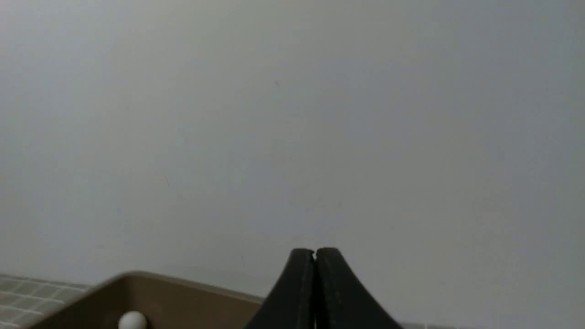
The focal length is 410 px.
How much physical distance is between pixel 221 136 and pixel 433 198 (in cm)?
26.0

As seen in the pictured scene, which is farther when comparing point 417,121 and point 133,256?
point 133,256

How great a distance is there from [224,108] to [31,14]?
11.60 inches

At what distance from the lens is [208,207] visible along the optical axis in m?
0.535

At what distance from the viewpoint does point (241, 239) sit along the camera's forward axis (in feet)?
1.745

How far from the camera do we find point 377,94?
452mm

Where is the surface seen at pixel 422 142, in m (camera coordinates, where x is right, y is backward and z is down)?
(0.132, -0.450, -0.032)

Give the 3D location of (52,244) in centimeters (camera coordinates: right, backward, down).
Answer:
(-36.5, -61.1, 10.7)

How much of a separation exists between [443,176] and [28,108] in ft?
1.813

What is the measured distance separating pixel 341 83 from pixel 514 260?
270 millimetres

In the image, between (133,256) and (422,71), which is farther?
(133,256)

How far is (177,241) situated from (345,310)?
0.511 meters

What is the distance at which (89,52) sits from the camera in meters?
0.533

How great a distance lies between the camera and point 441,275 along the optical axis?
0.476m

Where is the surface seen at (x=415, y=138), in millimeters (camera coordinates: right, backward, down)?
(124, -451, -37)

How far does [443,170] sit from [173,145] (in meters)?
0.328

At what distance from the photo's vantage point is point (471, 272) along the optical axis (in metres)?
0.468

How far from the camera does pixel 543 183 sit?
43.0 cm

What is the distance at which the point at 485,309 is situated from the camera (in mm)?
472

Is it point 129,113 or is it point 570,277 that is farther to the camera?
point 129,113

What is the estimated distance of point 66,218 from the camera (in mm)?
594
